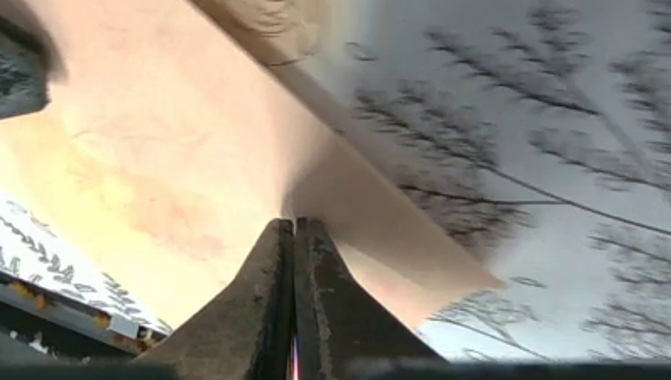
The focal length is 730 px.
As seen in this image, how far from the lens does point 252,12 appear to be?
12.3 cm

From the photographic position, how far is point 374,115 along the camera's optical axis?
124 mm

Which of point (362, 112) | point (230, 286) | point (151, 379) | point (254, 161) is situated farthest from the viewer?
point (254, 161)

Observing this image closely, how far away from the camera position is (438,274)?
0.141 m

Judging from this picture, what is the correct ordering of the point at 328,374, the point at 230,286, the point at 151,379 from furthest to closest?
the point at 230,286, the point at 328,374, the point at 151,379

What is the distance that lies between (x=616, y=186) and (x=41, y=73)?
11.4 centimetres

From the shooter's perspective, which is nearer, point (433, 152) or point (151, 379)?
point (151, 379)

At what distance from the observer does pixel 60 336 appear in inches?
11.12

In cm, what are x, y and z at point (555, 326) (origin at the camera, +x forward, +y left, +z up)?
(13.6, -4.0, -2.5)

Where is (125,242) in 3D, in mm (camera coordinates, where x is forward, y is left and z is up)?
(194, 56, -14)

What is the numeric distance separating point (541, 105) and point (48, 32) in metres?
0.104

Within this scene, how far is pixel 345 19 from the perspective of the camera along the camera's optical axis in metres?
0.114

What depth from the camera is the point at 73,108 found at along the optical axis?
0.543 ft

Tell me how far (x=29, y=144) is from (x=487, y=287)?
0.399ft

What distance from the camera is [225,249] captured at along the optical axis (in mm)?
171

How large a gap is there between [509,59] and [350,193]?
0.043 metres

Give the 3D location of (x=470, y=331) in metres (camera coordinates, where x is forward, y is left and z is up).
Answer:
(0.148, -0.027, -0.028)

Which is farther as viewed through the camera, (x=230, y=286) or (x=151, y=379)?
(x=230, y=286)

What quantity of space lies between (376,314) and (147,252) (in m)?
0.112

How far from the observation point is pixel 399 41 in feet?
0.368

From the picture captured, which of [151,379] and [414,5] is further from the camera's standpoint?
[414,5]

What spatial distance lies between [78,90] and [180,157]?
2.8 centimetres

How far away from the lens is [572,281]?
127mm
